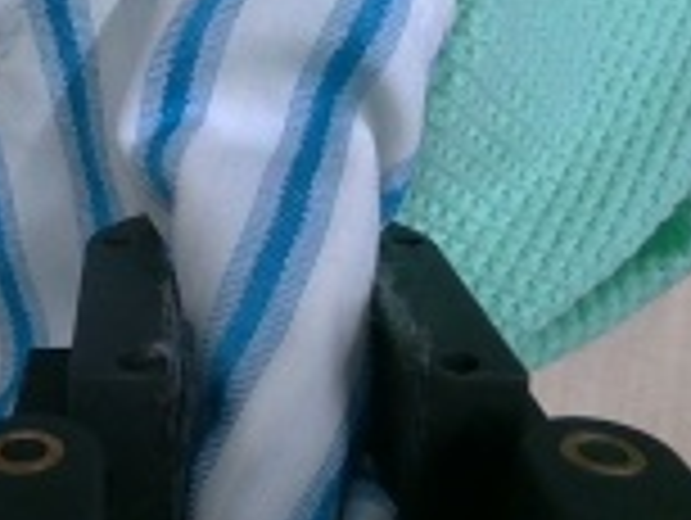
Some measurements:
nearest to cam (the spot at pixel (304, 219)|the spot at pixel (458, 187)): The spot at pixel (304, 219).
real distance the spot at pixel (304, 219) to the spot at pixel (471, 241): 37 mm.
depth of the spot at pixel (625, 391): 171 mm.
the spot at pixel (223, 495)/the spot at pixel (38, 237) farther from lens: The spot at pixel (38, 237).
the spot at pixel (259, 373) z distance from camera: 85 mm.
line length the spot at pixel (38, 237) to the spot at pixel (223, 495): 42 mm.
